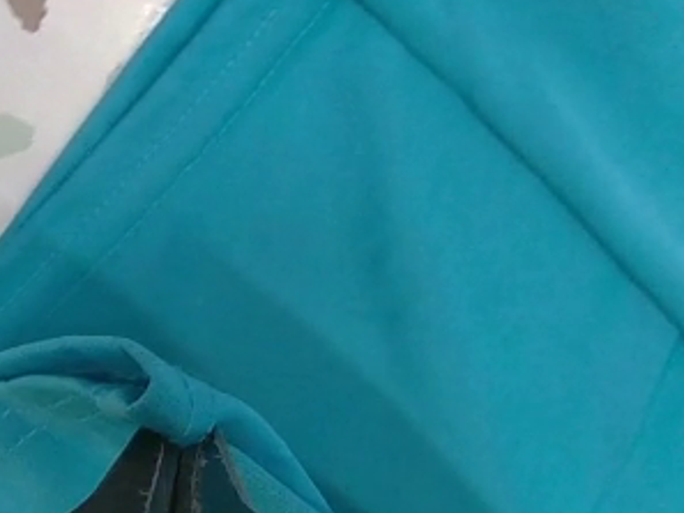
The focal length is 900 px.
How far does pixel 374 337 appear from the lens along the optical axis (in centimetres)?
22.1

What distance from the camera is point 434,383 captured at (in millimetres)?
227

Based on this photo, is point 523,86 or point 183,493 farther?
point 523,86

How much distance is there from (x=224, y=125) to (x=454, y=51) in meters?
0.055

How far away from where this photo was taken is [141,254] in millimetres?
202

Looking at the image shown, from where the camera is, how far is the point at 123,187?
198 millimetres

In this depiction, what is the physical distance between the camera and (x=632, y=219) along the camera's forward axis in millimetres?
231

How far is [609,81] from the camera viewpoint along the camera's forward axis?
22.5 cm

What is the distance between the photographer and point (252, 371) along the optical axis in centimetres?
21.4

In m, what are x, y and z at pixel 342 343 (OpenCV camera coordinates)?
(0.000, 0.021, 0.219)

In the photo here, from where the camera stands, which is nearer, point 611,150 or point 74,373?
point 74,373

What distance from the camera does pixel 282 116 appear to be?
8.09 inches

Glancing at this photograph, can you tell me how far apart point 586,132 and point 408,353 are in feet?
0.222

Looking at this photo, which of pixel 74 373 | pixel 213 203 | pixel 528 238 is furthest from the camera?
pixel 528 238

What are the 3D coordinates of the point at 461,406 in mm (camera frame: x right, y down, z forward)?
(30, 38, 231)

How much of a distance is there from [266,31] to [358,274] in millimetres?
60

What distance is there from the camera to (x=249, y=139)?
204mm

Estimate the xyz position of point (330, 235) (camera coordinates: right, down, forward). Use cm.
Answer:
(-0.3, -0.5, 21.3)

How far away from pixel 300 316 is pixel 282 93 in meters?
0.052

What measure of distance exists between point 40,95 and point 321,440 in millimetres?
106

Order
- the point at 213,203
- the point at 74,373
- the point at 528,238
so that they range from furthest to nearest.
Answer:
the point at 528,238, the point at 213,203, the point at 74,373

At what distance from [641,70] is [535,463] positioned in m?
0.102

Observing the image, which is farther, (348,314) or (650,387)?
(650,387)
